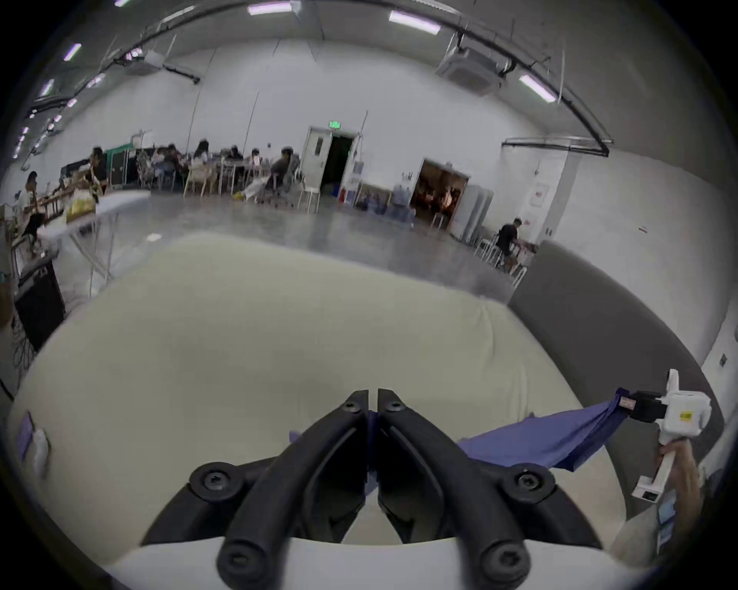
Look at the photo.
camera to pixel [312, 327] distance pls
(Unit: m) 0.540 meters
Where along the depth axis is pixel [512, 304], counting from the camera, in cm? 116.9 centimeters
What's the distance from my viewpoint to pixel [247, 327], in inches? 18.4 inches
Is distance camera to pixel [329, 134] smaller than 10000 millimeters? yes
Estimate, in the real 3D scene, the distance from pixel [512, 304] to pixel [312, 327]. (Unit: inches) 47.4 inches
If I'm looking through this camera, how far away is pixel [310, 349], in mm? 480 millimeters
